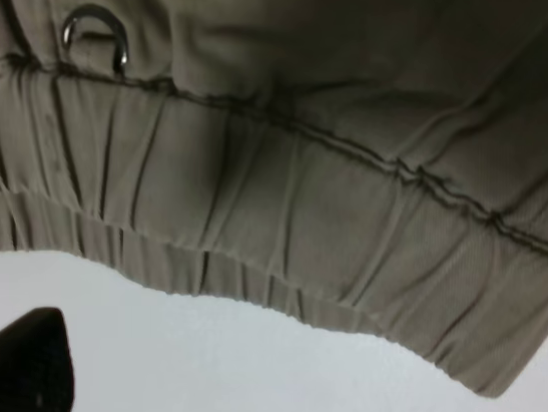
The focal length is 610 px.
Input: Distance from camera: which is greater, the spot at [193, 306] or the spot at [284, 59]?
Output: The spot at [193, 306] is the farther one.
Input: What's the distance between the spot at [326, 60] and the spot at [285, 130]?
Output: The distance is about 20 mm.
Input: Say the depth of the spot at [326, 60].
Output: Close to 144 mm.
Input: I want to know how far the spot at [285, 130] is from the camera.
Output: Close to 151 mm.
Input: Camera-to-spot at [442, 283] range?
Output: I'd say 146 mm.
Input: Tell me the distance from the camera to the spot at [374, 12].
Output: Looks like 137 mm.
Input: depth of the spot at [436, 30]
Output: Around 133 mm.
